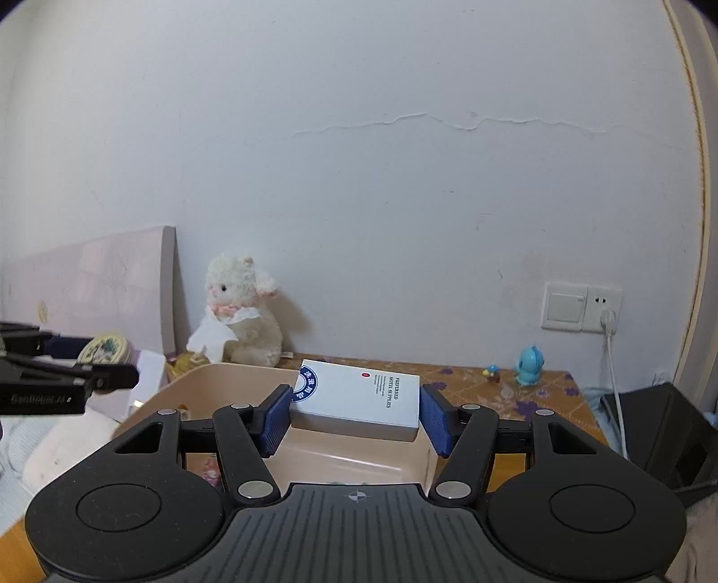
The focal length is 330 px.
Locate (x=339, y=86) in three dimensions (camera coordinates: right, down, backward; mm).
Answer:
(-35, -423, -511)

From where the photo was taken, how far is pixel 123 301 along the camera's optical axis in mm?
702

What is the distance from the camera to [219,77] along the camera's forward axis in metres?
0.548

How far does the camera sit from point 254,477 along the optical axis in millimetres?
62

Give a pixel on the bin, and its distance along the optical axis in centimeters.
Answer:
(216, 381), 40.3 centimeters

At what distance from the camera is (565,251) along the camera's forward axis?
1.679ft

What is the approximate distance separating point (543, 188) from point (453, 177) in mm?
163

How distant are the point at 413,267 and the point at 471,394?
0.245 metres

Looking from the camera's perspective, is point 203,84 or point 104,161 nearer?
point 203,84

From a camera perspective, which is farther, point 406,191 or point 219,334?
point 406,191

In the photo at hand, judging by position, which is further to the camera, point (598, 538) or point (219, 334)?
point (219, 334)

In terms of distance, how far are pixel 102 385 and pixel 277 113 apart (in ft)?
1.920

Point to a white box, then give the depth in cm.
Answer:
[359,397], 13.3 cm

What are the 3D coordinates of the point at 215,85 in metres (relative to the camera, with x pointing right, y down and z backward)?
(-0.311, -0.504, -0.555)

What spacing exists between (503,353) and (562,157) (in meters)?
0.383

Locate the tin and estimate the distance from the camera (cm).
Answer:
(104, 349), 20.1 cm

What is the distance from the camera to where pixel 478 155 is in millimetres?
500

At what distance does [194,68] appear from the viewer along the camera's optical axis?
55.0 centimetres

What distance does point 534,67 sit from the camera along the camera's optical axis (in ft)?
1.356

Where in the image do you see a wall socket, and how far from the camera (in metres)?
(581, 307), 0.528 metres

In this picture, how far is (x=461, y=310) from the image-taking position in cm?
59.6
